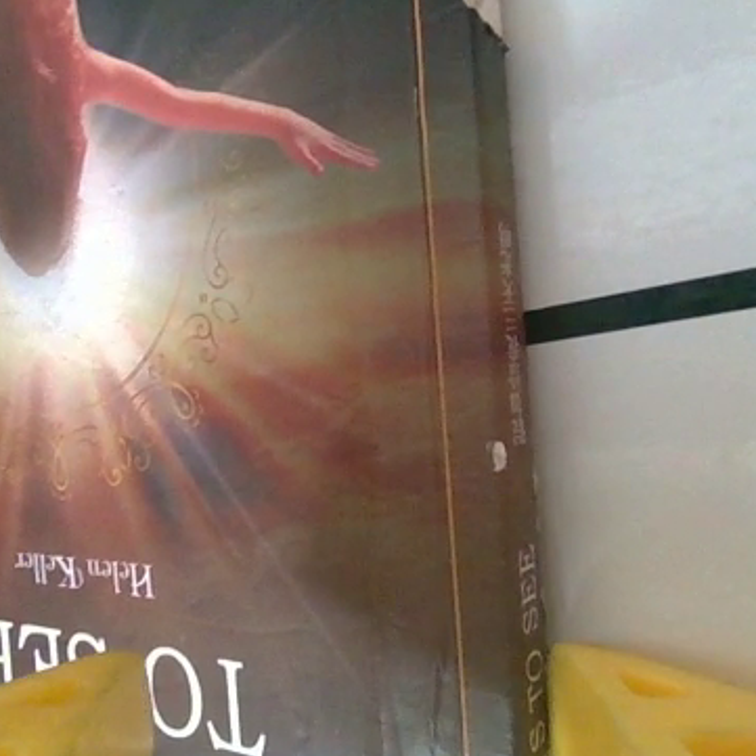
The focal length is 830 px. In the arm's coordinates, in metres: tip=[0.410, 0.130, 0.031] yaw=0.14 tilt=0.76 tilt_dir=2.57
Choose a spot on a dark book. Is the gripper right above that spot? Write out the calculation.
Dark book: at (149, 141)
Going straight down, the gripper lands at: (373, 676)
Offset right in the picture ≈ -0.034 m
Offset up in the picture ≈ 0.069 m
Picture right, in the arm's axes = (cos(yaw), sin(yaw)) = (cos(0.14), sin(0.14)) = (0.990, 0.140)
Picture up, in the arm's axes = (-sin(yaw), cos(yaw)) = (-0.140, 0.990)
Move = offset right * picture right + offset up * picture up = -0.034 * (0.990, 0.140) + 0.069 * (-0.140, 0.990) = (-0.043, 0.064) m
Target = tip + move = (0.410, 0.130) + (-0.043, 0.064) = (0.367, 0.194) m
Distance to move = sqrt((-0.043)^2 + 0.064^2) = 0.077 m
Lined up (within 0.02 m)? 0.077 >= 0.02, so no
